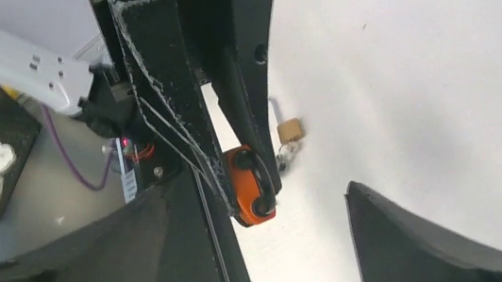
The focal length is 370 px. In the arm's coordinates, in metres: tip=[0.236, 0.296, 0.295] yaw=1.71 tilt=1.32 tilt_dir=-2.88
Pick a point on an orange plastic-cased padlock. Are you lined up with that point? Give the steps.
Orange plastic-cased padlock: pixel (250, 176)
Spot straight below the gripper: (384, 261)
Gap right in the image ≈ -0.019 m
Gap up in the image ≈ 0.019 m
Image right, in the arm's axes = (cos(yaw), sin(yaw)) = (cos(1.71), sin(1.71)) = (-0.139, 0.990)
Image up, in the arm's axes = (-sin(yaw), cos(yaw)) = (-0.990, -0.139)
Move = gap right × image right + gap up × image up = -0.019 × (-0.139, 0.990) + 0.019 × (-0.990, -0.139) = (-0.016, -0.021) m
Target = tip + move = (0.236, 0.296) + (-0.016, -0.021) = (0.220, 0.275) m
Length of the move = √((-0.016)² + (-0.021)²) = 0.026 m
Lined up (within 0.02 m)? 0.026 ≥ 0.02, so no
